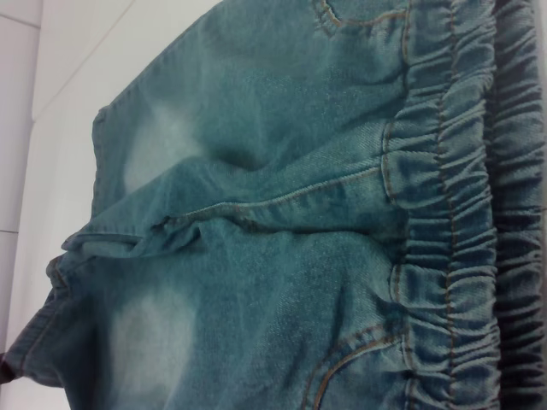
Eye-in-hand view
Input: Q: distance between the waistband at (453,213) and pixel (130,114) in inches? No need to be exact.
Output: 16
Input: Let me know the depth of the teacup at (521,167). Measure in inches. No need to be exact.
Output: not visible
